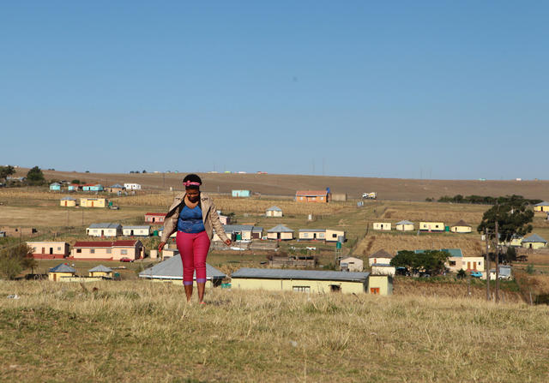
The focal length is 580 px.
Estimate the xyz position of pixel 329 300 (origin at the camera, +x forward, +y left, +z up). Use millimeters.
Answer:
(12547, -1200, -2362)

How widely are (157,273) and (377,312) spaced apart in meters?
26.9

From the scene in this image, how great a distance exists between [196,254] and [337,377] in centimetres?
526

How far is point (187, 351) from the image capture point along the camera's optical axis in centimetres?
719

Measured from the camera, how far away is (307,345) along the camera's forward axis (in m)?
7.73

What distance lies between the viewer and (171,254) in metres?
61.6

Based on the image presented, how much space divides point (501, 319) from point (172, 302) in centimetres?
628

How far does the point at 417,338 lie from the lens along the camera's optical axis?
860 centimetres

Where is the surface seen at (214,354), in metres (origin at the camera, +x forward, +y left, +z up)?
(7.12, 0.74, -2.01)

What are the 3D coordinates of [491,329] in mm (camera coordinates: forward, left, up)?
(9953, -3740, -2376)

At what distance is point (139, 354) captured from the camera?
6965mm

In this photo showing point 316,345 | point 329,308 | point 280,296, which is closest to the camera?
point 316,345

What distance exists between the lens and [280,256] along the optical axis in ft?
198

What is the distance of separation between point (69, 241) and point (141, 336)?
223 feet

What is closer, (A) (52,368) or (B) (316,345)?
(A) (52,368)

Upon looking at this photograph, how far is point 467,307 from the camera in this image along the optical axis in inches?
523

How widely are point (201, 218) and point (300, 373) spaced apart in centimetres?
527

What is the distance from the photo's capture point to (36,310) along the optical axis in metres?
8.59

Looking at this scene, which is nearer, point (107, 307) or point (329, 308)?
point (107, 307)

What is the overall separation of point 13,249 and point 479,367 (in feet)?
173

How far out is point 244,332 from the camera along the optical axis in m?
8.30

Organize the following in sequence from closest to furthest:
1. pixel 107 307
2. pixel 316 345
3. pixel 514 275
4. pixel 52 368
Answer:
pixel 52 368 < pixel 316 345 < pixel 107 307 < pixel 514 275

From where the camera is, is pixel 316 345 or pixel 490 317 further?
pixel 490 317
